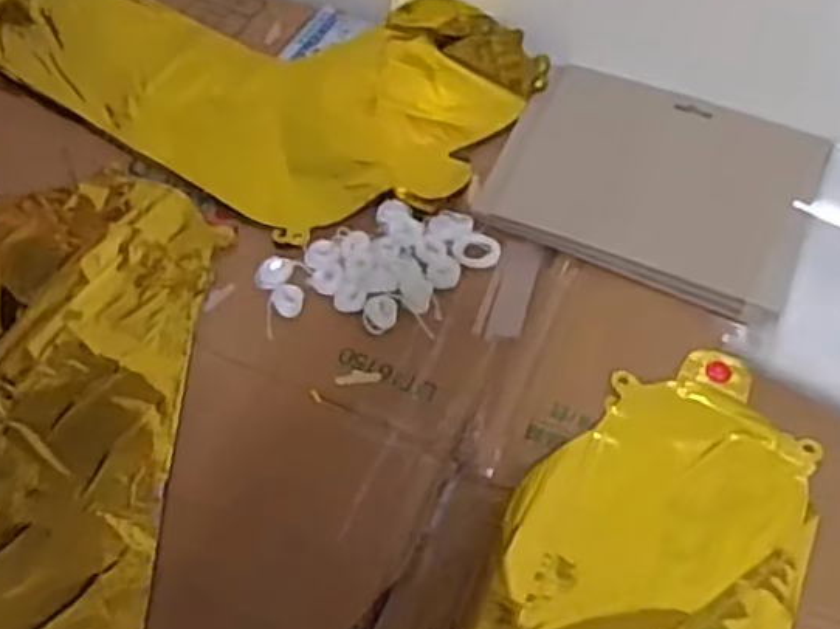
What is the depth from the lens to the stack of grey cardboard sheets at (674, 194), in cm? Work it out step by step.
Edge pixels: (504, 144), (802, 245)
Physical span parallel to the image plane ≈ 21.2 cm
Apparent span = √((802 − 504)² + (245 − 144)²) = 315 px
Focal length ≈ 910 px
Depth = focal length × physical span ÷ apparent span = 910 × 21.2 ÷ 315 = 61.2 cm
